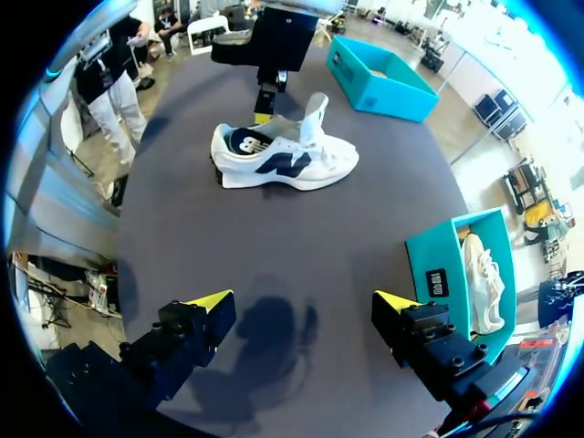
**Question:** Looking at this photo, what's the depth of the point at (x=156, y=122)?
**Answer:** 0.383 m

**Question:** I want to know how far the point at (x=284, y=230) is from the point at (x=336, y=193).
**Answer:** 0.134 m

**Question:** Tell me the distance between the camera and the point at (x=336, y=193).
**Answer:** 0.392 m

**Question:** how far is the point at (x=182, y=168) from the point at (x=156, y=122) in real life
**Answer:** 0.245 m

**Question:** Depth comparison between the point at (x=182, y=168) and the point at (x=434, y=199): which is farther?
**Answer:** the point at (x=434, y=199)

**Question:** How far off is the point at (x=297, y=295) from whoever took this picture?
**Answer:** 0.318 m

